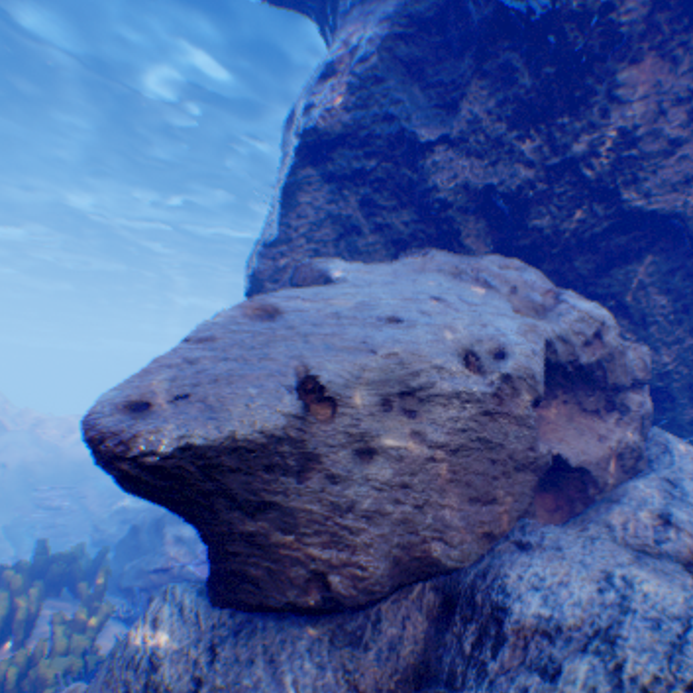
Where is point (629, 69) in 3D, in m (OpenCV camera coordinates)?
(2.09, -2.02, 4.61)

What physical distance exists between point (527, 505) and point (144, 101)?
18.0 m

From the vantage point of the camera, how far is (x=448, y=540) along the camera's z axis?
324 cm

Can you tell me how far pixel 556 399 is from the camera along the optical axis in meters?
4.40

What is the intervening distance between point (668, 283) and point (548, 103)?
6.32 feet

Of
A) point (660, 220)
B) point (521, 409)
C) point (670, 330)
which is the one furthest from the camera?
point (670, 330)

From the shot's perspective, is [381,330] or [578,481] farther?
[578,481]

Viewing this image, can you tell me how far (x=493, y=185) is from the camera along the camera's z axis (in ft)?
16.8

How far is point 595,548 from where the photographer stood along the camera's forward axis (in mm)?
3069

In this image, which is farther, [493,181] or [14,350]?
[14,350]

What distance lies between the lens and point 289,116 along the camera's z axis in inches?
254

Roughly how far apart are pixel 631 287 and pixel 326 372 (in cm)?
354

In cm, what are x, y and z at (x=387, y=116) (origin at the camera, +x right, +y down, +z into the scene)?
(38, -181, 535)

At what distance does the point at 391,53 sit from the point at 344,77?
448mm

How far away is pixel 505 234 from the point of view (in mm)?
5275

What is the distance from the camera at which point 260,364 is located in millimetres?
3169

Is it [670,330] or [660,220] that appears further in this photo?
[670,330]

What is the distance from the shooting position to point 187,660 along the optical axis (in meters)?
3.05

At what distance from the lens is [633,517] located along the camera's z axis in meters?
3.58

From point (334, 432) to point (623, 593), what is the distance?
1.54 meters

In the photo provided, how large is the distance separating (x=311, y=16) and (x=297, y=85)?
10.7m

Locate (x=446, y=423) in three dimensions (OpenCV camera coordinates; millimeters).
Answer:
(558, 425, 3372)

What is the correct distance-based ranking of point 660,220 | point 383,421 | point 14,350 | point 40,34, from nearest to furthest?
1. point 383,421
2. point 660,220
3. point 40,34
4. point 14,350
